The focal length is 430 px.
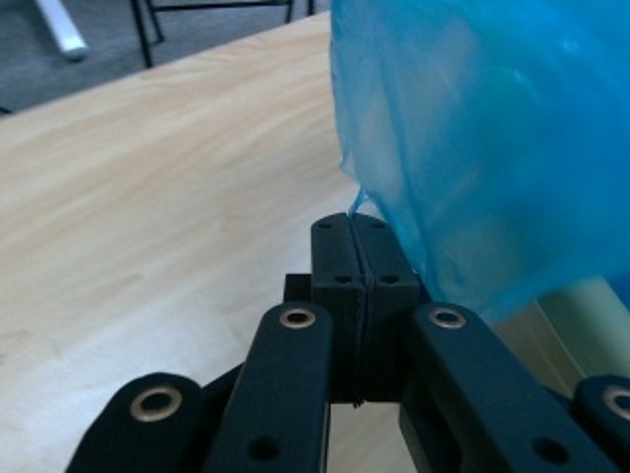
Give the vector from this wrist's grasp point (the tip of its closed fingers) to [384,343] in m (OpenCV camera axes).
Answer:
(0.006, 0.013, -0.032)

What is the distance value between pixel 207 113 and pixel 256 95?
49mm

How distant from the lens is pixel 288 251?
11.91 inches

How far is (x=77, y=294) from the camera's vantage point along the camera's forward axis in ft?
0.895

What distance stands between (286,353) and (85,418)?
0.744ft

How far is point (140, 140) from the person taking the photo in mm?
348

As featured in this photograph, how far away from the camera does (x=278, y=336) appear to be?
69mm

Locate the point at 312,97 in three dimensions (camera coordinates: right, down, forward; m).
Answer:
(-0.003, -0.127, 0.393)

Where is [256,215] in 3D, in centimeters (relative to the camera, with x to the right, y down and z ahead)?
(-4.3, -1.5, 31.7)

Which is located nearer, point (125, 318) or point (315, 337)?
point (315, 337)

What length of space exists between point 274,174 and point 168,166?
8.4 cm

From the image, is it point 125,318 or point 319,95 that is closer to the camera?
point 125,318

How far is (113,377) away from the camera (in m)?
0.248

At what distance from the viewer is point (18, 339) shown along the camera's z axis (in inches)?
10.01

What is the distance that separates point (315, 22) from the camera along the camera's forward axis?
458 millimetres

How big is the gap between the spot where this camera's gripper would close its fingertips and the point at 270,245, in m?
0.194

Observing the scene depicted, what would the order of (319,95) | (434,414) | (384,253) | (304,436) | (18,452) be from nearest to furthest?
1. (304,436)
2. (434,414)
3. (384,253)
4. (18,452)
5. (319,95)

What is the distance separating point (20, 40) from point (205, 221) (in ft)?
4.861

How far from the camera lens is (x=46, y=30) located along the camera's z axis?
1.381m

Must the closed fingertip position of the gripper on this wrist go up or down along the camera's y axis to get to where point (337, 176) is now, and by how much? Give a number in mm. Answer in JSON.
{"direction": "up", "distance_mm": 56}

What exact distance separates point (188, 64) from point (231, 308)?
10.07 inches

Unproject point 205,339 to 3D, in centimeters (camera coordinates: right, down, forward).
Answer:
(-6.8, 6.4, 26.4)

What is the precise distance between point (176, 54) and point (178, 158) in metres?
1.195

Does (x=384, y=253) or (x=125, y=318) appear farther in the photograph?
(x=125, y=318)

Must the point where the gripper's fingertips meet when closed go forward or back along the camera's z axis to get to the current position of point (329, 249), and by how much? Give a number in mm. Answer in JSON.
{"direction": "back", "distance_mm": 19}

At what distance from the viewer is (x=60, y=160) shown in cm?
33.0

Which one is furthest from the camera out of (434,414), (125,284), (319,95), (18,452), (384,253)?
(319,95)
